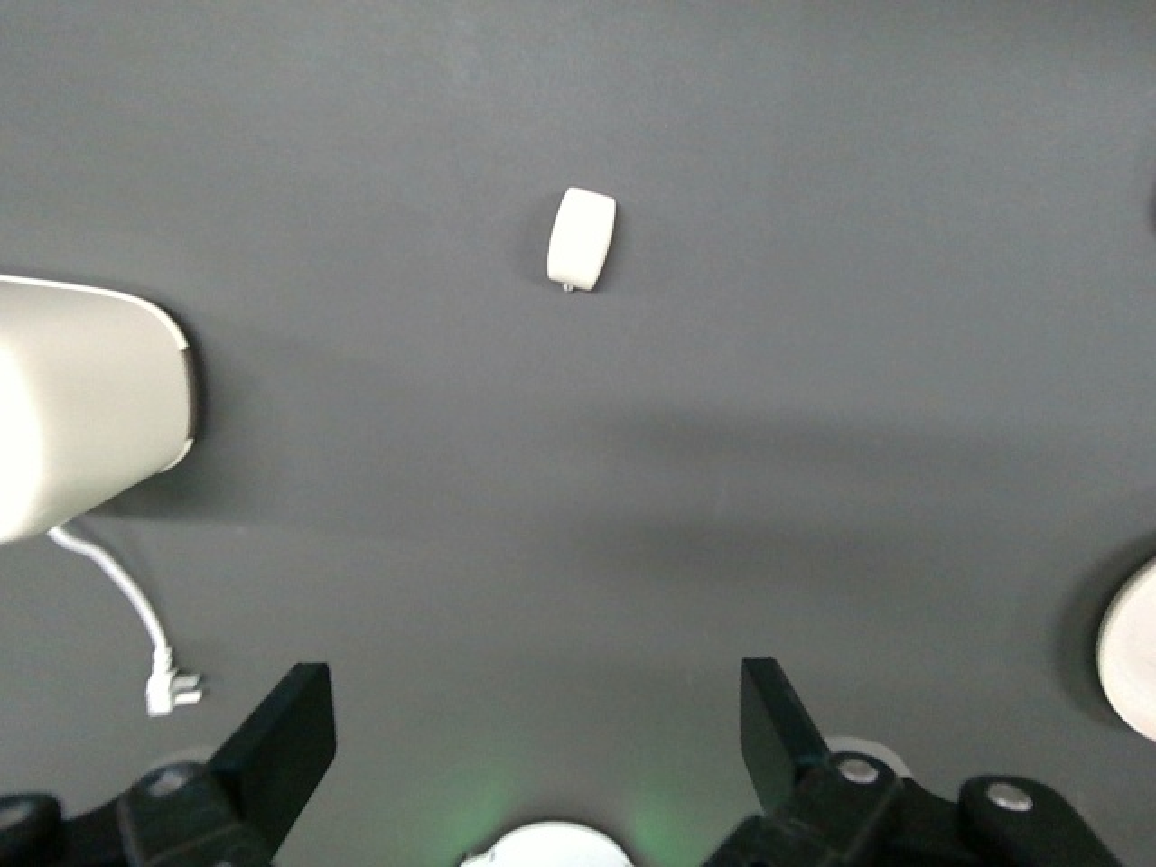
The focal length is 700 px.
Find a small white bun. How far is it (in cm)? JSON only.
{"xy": [582, 237], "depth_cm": 44.8}
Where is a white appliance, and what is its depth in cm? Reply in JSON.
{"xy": [73, 425], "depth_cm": 39.5}
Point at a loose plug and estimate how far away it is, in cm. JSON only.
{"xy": [172, 683], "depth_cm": 59.5}
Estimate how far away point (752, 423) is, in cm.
51.9
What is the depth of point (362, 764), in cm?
62.8
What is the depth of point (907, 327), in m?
0.494
